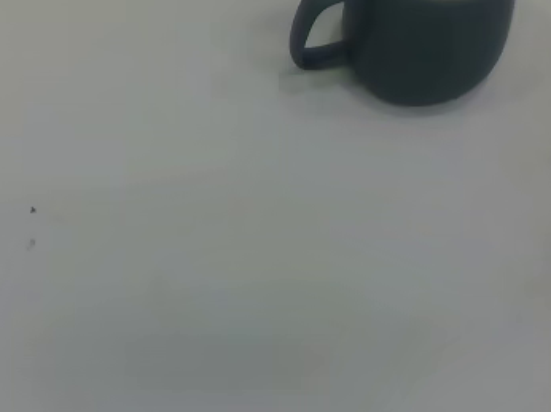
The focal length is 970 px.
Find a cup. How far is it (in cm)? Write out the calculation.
Pixel: (437, 16)
Endpoints: (295, 13), (511, 13)
Size in the image = 511 − 295 = 216 px
True size ≈ 11.7 cm
Distance = focal length × true size ÷ size in the image = 970 × 11.7 ÷ 216 = 52.5 cm
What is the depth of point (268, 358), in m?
0.501
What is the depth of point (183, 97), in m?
0.576
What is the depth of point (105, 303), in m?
0.518
